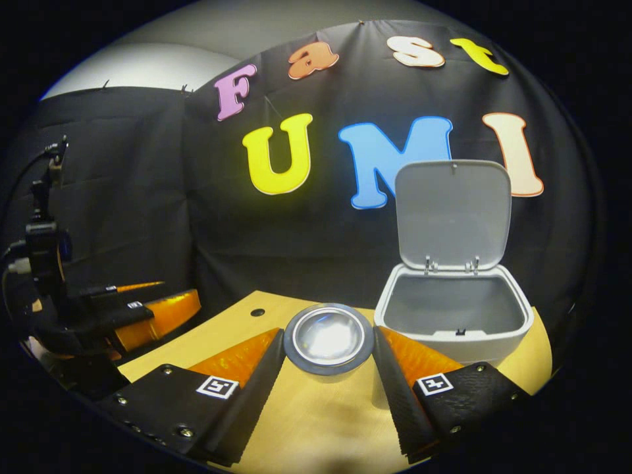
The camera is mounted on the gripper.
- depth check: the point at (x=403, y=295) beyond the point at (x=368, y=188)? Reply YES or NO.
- NO
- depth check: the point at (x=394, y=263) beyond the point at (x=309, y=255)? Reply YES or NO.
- NO
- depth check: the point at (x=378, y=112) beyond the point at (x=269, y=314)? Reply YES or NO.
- NO
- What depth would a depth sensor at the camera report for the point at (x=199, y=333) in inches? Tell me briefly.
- In this image, the depth of the point at (x=199, y=333) is roughly 20.5 inches.
